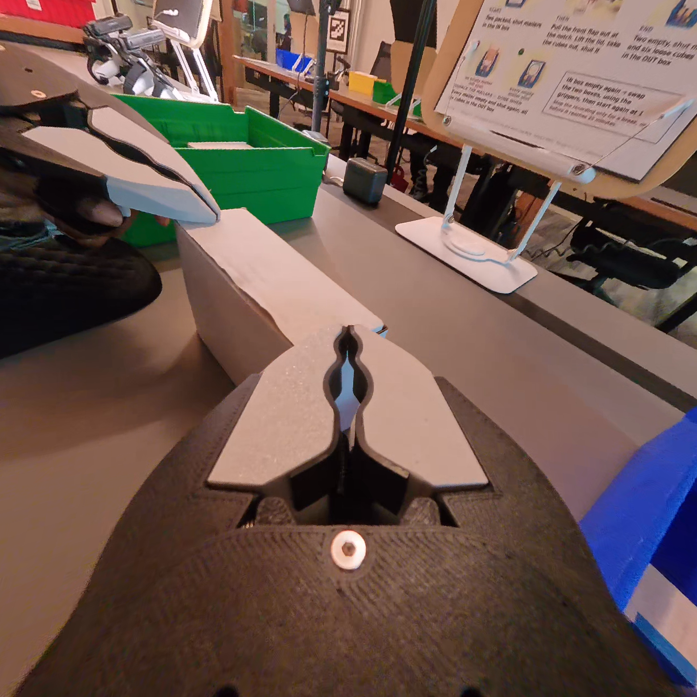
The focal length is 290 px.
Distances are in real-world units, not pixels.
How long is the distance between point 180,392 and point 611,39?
1.810ft

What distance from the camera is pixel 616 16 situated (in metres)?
0.31

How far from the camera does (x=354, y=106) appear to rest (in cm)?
179.3

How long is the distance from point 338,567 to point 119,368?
0.25 meters

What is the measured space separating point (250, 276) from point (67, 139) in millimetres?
125

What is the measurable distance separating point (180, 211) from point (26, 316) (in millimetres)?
156

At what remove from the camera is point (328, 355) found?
10.5 cm

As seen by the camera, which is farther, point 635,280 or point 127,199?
point 635,280

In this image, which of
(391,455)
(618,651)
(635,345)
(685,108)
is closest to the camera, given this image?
(618,651)

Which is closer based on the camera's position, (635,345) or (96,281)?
(96,281)

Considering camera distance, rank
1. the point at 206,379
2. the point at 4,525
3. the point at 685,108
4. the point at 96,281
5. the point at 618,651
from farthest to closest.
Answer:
the point at 685,108
the point at 96,281
the point at 206,379
the point at 4,525
the point at 618,651

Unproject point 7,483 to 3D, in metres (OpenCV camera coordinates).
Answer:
(-0.190, 0.075, 0.162)

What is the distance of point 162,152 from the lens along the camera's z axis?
0.624 feet

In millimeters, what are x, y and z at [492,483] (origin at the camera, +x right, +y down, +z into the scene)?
(32, 30, 65)

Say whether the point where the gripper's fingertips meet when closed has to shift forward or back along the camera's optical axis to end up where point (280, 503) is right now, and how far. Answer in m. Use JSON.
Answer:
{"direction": "back", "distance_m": 0.085}

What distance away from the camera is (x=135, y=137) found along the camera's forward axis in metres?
0.19

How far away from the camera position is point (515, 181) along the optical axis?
1446 mm

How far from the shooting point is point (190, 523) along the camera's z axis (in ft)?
0.19

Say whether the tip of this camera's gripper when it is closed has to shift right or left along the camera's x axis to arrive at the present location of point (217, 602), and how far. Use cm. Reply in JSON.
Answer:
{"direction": "left", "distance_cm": 1.9}

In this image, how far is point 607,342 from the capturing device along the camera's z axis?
0.40 metres

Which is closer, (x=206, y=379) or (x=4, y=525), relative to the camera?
(x=4, y=525)

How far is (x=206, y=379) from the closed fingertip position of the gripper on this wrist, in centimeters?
14.8

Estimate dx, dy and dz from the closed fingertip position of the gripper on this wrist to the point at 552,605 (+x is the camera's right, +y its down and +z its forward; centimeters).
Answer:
(3.1, 4.7, -10.1)

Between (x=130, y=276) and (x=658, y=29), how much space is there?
567 mm

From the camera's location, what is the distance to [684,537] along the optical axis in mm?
213

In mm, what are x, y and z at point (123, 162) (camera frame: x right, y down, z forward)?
(-132, -109, 172)

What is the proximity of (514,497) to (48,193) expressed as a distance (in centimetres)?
26.7
